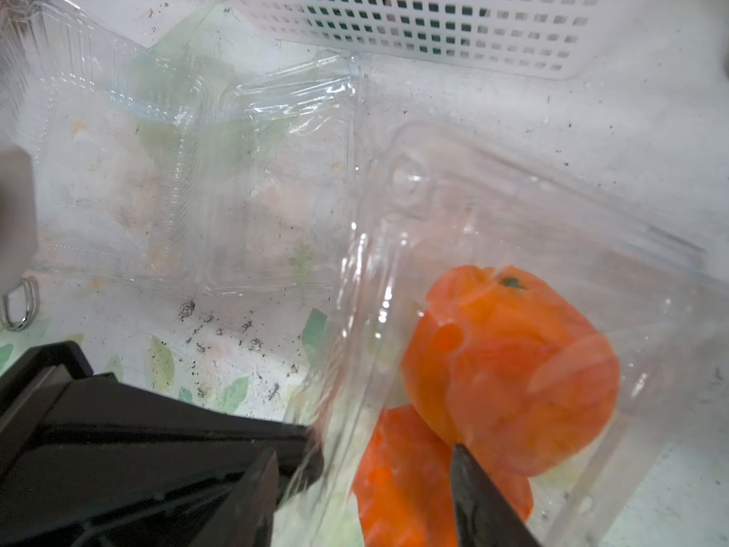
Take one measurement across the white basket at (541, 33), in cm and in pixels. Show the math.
Real size ≈ 27.1 cm
Edges: (269, 33), (613, 33)
Apparent size = 613 - 269 = 344 px
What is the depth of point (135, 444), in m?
0.089
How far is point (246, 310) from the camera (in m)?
0.251
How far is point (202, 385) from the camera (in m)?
0.247
